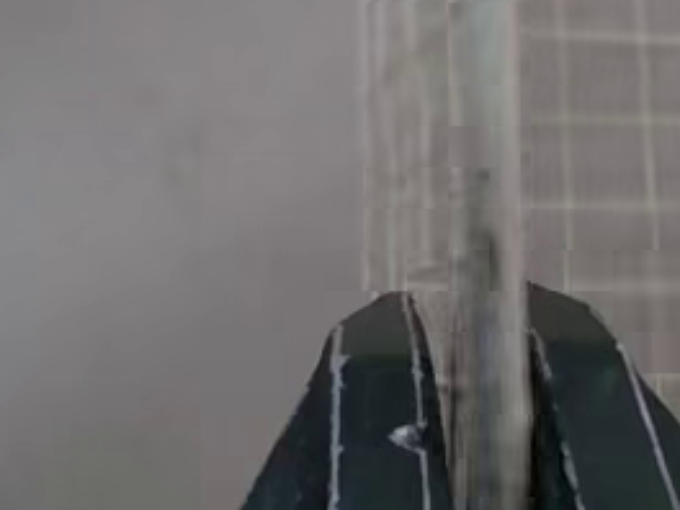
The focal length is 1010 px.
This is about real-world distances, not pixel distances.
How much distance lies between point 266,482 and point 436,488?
0.036 ft

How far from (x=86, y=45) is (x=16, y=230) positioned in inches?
1.24

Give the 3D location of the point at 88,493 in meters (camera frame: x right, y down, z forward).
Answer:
(-0.037, 0.035, 0.153)

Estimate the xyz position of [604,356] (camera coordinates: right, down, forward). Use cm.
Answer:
(1.9, 0.7, 7.4)

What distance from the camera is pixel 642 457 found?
6.7 centimetres

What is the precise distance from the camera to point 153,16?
0.163 m

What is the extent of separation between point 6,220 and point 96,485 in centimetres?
4.3

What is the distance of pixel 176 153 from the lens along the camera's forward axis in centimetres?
16.1

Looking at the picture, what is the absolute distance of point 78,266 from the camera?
157 millimetres

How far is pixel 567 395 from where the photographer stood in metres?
0.070

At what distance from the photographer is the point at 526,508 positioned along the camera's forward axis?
0.228 feet

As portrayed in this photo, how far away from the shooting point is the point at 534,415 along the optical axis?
72 mm

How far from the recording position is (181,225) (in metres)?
0.160

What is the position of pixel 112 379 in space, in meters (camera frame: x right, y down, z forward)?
(-0.035, 0.019, 0.156)

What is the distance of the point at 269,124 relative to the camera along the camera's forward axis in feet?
0.536
